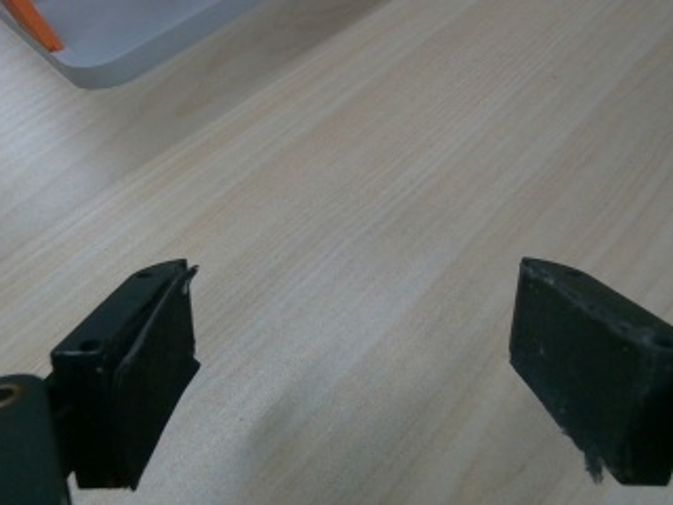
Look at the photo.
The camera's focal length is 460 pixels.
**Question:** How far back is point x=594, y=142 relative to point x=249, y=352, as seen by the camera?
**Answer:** Close to 1.5in.

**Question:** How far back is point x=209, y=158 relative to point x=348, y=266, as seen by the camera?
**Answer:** Close to 1.3in.

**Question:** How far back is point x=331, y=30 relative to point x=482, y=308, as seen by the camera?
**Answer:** Close to 3.4in.

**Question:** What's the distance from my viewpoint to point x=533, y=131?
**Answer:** Estimated at 7.1in.

